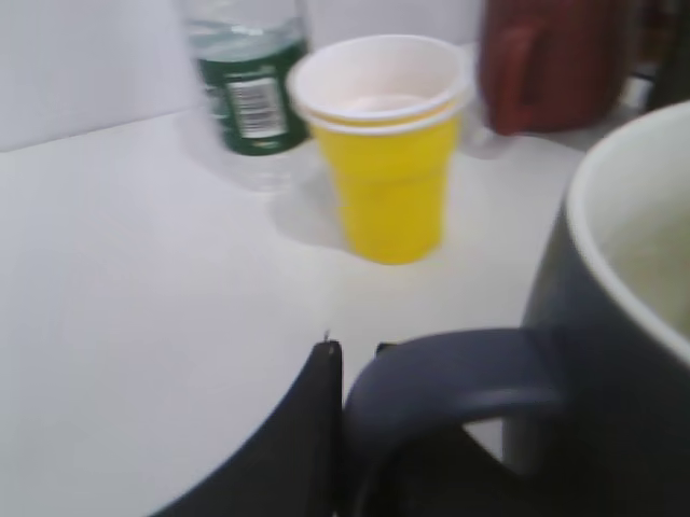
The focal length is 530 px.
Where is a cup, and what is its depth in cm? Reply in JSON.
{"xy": [380, 99], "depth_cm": 24.8}
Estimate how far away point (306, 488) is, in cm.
6.6
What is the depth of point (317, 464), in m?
0.072
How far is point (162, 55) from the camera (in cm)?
36.2
